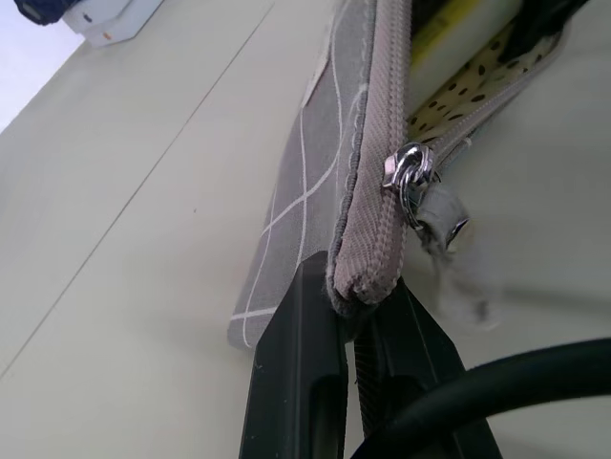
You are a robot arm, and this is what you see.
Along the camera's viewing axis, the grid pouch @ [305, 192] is 13.8 cm out.
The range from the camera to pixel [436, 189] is 6.7 cm.
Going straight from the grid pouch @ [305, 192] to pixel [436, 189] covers 7.5 cm.
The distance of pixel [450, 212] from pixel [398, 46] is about 3.9 cm.
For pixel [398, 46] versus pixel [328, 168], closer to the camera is pixel [398, 46].
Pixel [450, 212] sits 6.8 cm from the camera.
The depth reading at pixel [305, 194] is 13.7 cm.
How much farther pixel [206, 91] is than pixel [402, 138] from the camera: 25.3 cm.
